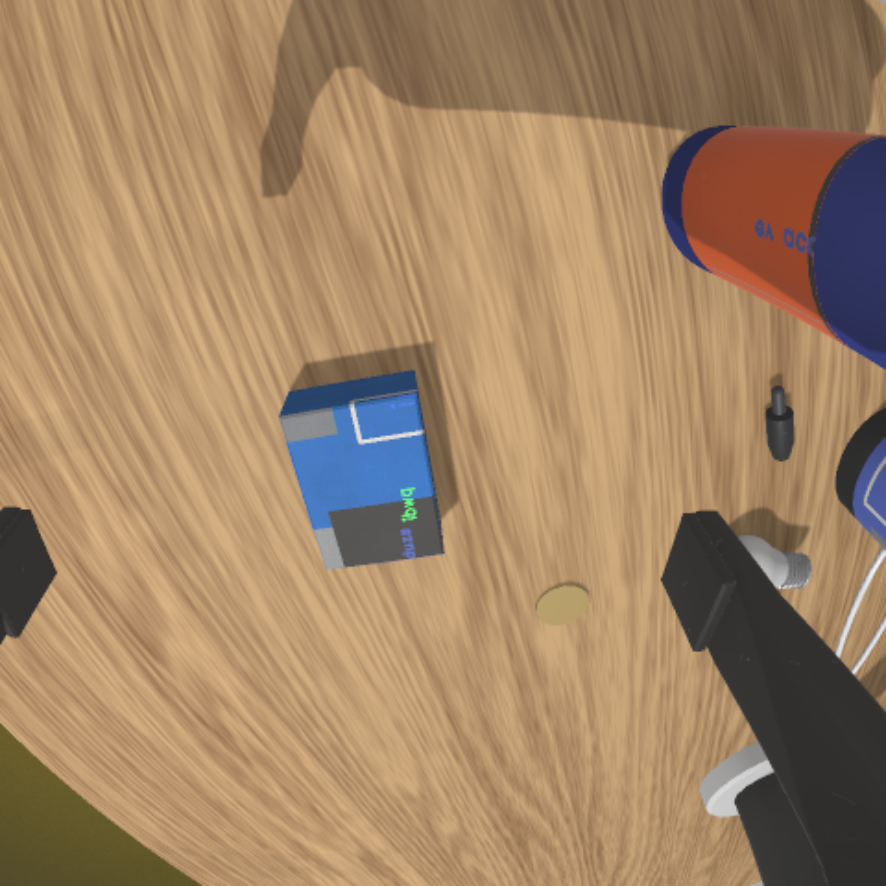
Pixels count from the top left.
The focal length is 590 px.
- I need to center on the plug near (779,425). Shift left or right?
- right
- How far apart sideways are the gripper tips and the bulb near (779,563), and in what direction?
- right by 16.9 cm
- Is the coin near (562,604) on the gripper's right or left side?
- right
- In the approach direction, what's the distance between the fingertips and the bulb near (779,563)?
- 8.6 cm
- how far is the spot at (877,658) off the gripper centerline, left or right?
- right by 32.9 cm
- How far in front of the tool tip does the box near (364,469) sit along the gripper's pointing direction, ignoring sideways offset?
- 8.5 cm
